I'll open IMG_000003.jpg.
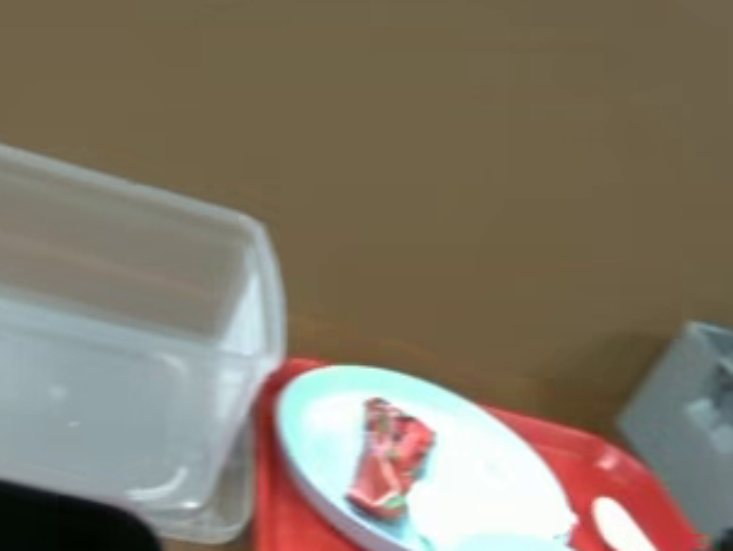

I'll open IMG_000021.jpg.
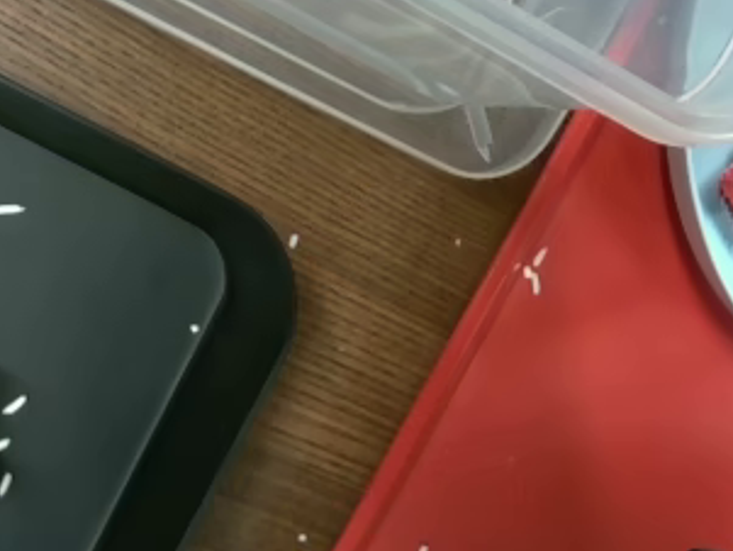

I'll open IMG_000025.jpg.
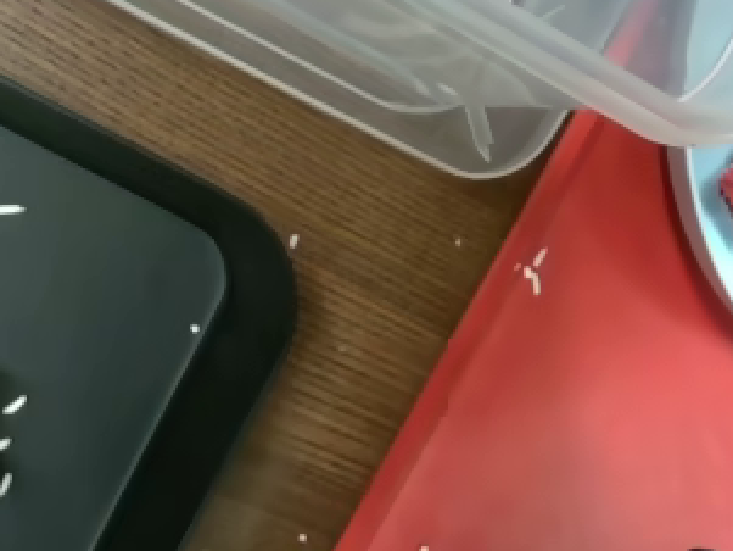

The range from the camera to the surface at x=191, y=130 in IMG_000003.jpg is 23 inches.
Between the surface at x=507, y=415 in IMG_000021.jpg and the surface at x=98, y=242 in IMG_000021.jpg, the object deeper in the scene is the surface at x=507, y=415 in IMG_000021.jpg.
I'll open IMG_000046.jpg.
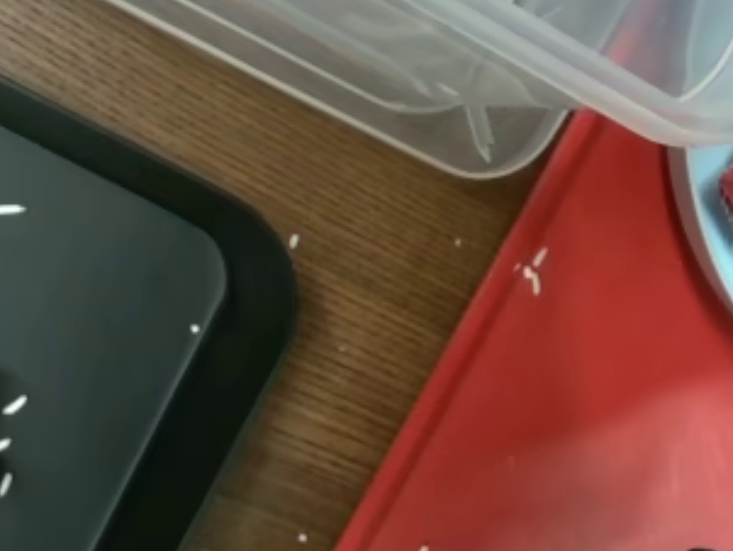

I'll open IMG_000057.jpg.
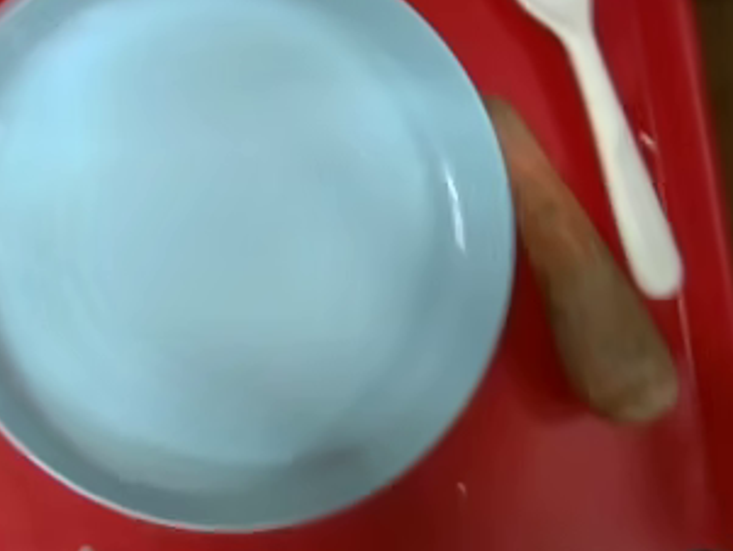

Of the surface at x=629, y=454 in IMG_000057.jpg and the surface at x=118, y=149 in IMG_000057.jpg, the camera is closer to the surface at x=118, y=149 in IMG_000057.jpg.
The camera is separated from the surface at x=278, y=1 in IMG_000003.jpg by 22 inches.
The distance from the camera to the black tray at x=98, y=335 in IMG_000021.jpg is 8 inches.
